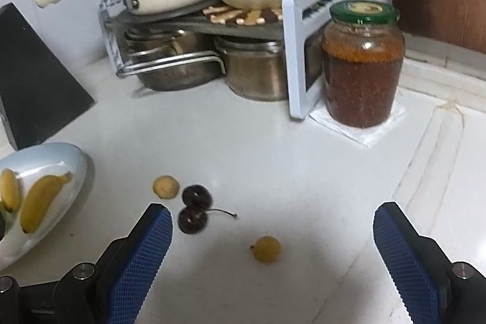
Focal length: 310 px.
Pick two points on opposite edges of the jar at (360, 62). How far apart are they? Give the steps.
Physical size ≈ 9.3 cm
Opposite edges: (322, 55), (400, 71)
Apparent size = sqrt((400 - 322)^2 + (71 - 55)^2) = 80 px
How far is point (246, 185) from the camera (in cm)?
32.8
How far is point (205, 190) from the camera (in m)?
0.298
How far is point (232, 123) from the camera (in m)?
0.423
